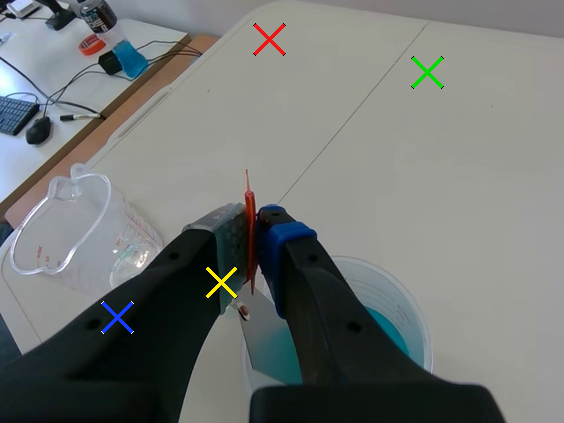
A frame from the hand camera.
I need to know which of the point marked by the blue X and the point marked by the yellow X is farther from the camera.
The point marked by the yellow X.
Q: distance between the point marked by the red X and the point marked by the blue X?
48.5 cm.
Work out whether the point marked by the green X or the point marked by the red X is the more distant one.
The point marked by the red X.
